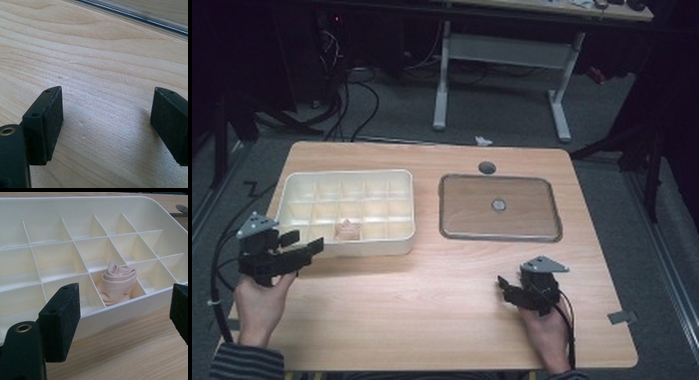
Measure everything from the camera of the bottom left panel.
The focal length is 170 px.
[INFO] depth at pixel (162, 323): 242mm
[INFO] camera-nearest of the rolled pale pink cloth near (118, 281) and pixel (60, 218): the rolled pale pink cloth near (118, 281)
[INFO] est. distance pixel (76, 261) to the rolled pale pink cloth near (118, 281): 87mm
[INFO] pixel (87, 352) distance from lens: 206mm
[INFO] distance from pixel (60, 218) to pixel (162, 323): 229mm
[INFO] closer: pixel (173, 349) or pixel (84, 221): pixel (173, 349)
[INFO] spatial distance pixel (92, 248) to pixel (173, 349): 190mm
